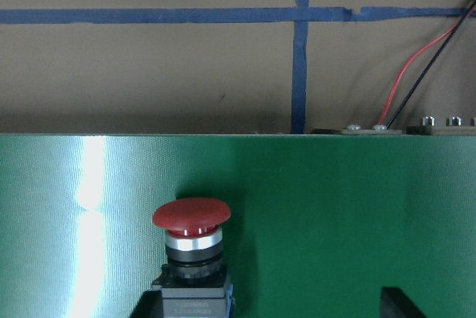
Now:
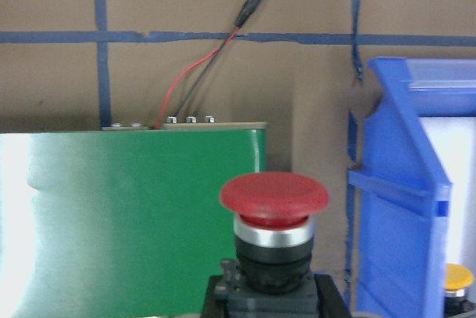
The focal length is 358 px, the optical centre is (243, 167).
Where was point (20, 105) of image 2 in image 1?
[196, 101]
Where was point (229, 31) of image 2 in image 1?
[466, 5]
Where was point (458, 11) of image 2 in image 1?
out of view
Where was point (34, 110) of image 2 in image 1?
[212, 107]
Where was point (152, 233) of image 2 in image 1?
[393, 276]
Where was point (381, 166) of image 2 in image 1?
out of view
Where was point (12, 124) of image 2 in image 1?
[186, 124]
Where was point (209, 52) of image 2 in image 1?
[438, 34]
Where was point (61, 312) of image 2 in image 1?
out of view
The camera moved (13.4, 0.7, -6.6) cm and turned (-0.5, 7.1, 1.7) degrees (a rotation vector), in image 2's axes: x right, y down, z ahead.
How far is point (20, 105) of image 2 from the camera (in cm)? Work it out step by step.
In image 1: (196, 101)
Lens distortion: small
With the camera's turn undone = (196, 101) rotated by (0.5, -7.1, -1.7) degrees = (148, 98)
Parallax in x = 148 − 20 = 128 px
Pixels from centre = 148 − 243 = -95 px
Depth = (focal length × move right − pixels from centre × move ahead) / parallax = (358 × 13.4 − (-95) × (-6.6)) / 128 = (4797.2 − 627) / 128 = 4170.2 / 128 = 32.6 cm
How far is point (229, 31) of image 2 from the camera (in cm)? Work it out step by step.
In image 1: (466, 5)
Lens distortion: small
With the camera's turn undone = (466, 5) rotated by (0.5, -7.1, -1.7) degrees = (405, 6)
Parallax in x = 405 − 229 = 176 px
Pixels from centre = 405 − 243 = 162 px
Depth = (focal length × move right − pixels from centre × move ahead) / parallax = (358 × 13.4 − 162 × (-6.6)) / 176 = (4797.2 − (-1069.2)) / 176 = 5866.4 / 176 = 33.3 cm
